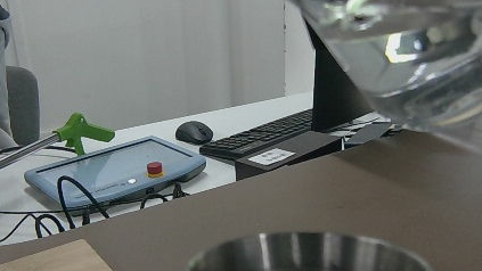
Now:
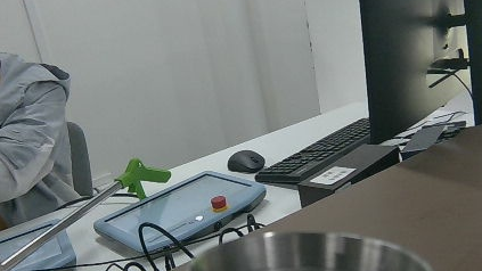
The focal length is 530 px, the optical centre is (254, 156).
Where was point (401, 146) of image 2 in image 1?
[346, 138]
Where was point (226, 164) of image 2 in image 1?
[174, 132]
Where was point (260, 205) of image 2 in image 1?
[197, 177]
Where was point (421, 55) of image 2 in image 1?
hidden
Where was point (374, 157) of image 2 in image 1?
[316, 145]
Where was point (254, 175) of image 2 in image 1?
[199, 147]
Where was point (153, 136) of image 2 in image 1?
[114, 96]
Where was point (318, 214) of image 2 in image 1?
[245, 191]
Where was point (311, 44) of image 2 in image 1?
[285, 28]
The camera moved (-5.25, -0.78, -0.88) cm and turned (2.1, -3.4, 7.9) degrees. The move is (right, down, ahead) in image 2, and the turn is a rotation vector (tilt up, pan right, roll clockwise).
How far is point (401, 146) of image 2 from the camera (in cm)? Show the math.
In image 1: (346, 138)
Lens distortion: small
Corrected for the turn = (346, 138) rotated by (-2.1, 3.4, -7.9) degrees = (377, 142)
Shift in x = 377 - 401 = -24 px
Pixels from centre = 377 - 254 = 123 px
Depth = (focal length · move right - pixels from centre · move ahead) / shift = (530 · (-5.25) - 123 · (-0.88)) / (-24) = (-2782.5 - (-108.24)) / (-24) = -2674.26 / (-24) = 111.4 cm
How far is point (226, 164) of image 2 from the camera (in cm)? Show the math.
In image 1: (174, 132)
Lens distortion: small
Corrected for the turn = (174, 132) rotated by (-2.1, 3.4, -7.9) degrees = (205, 160)
Shift in x = 205 - 226 = -21 px
Pixels from centre = 205 - 254 = -49 px
Depth = (focal length · move right - pixels from centre · move ahead) / shift = (530 · (-5.25) - (-49) · (-0.88)) / (-21) = (-2782.5 - 43.12) / (-21) = -2825.62 / (-21) = 134.6 cm
